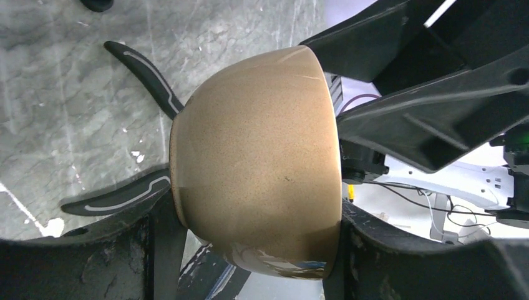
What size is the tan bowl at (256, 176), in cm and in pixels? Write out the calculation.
True span ≈ 8.7 cm
Opposite edges: (248, 58), (261, 272)
Span in the image = √((261 − 248)² + (272 − 58)²) = 214 px
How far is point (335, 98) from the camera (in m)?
0.703
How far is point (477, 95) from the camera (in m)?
0.121
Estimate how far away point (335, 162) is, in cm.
8.7
